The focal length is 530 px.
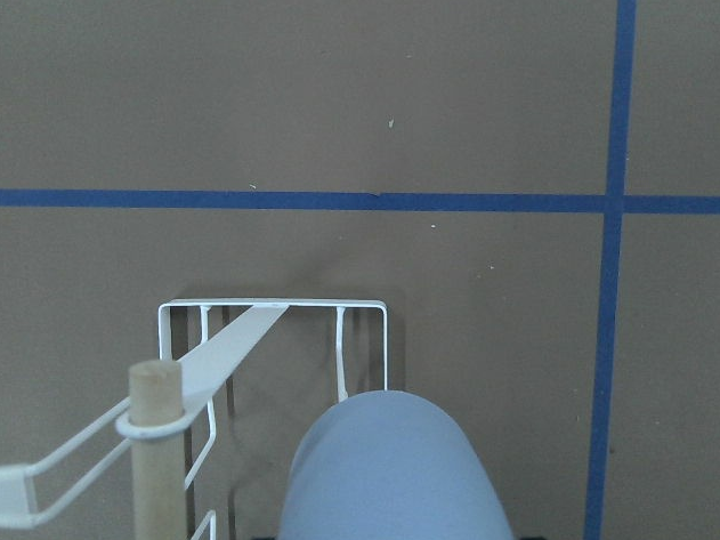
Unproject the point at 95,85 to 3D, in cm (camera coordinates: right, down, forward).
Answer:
(-15.5, -10.8, 30.9)

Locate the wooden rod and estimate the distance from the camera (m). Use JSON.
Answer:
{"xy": [155, 453], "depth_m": 0.143}

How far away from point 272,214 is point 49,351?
16.5cm

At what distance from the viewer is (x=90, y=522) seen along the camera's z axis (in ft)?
1.11

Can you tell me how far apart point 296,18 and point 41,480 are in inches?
12.87

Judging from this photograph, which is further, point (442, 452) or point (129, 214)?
point (129, 214)

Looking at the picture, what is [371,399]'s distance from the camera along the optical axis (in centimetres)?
16.7

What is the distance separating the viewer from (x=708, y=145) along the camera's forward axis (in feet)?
0.97

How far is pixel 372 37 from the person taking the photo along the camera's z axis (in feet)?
0.98

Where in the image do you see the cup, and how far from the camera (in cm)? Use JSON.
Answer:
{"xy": [393, 474], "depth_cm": 13.2}

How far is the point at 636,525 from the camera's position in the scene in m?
0.32

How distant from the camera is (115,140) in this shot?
1.025 ft

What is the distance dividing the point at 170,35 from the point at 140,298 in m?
0.15

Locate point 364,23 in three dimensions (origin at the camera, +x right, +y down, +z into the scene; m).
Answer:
(0.003, -0.139, 0.298)

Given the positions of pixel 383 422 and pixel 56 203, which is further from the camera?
pixel 56 203

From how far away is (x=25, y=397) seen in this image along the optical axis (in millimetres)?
333

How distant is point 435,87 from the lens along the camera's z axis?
0.985ft

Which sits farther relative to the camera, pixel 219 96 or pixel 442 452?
pixel 219 96

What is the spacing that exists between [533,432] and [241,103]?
260mm
